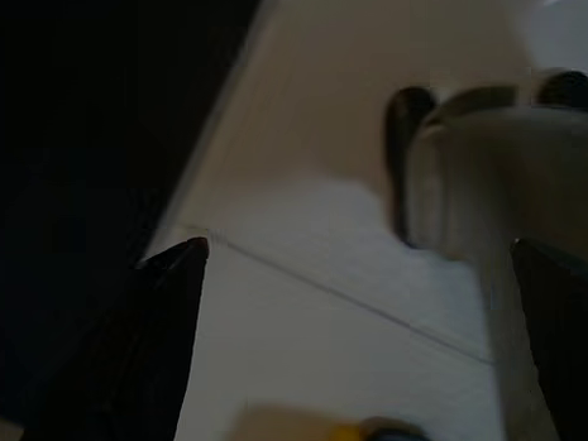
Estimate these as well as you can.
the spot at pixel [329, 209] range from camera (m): 0.58
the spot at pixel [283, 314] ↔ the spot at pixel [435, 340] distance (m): 0.19
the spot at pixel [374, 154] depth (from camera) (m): 0.56
